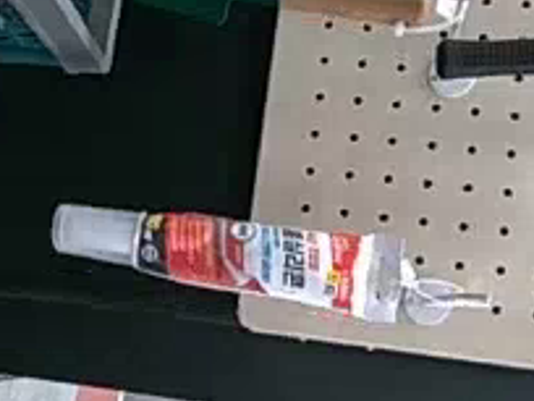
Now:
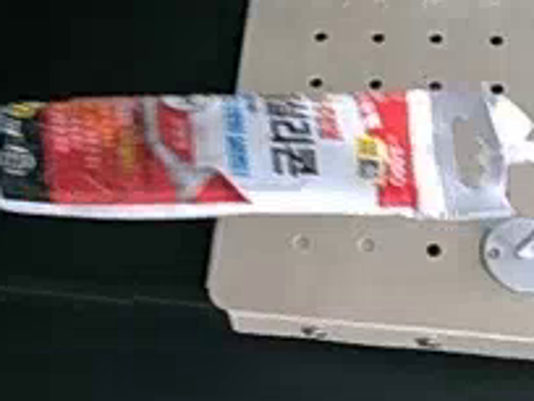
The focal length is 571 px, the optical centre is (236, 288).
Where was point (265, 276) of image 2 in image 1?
[268, 307]
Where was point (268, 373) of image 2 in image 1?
[267, 354]
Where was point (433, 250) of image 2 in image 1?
hidden
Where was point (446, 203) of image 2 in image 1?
[364, 311]
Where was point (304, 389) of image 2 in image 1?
[289, 364]
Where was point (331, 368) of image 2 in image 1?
[306, 352]
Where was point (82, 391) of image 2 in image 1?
[153, 362]
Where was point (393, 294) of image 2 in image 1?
[343, 321]
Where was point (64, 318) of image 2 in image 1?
[138, 315]
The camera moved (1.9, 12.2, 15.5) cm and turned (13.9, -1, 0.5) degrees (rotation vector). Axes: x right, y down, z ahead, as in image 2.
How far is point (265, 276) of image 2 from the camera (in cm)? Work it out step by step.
Match in image 1: (268, 307)
Lens distortion: small
With the camera's turn undone = (268, 307) rotated by (-13.9, 1, -0.5) degrees = (280, 449)
Shift in y = 449 - 276 = 173 px
Pixels from centre = 449 - 288 = 161 px
Depth = (focal length × move down - pixels from centre × move ahead) / shift = (571 × 12.2 - 161 × 15.5) / 173 = (6966.2 - 2495.5) / 173 = 4470.7 / 173 = 25.8 cm
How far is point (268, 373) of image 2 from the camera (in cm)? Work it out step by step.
Match in image 1: (267, 354)
Lens distortion: small
With the camera's turn undone = (267, 354) rotated by (-13.9, 1, -0.5) degrees = (280, 501)
Shift in y = 501 - 373 = 128 px
Pixels from centre = 501 - 288 = 213 px
Depth = (focal length × move down - pixels from centre × move ahead) / shift = (571 × 12.2 - 213 × 15.5) / 128 = (6966.2 - 3301.5) / 128 = 3664.7 / 128 = 28.6 cm
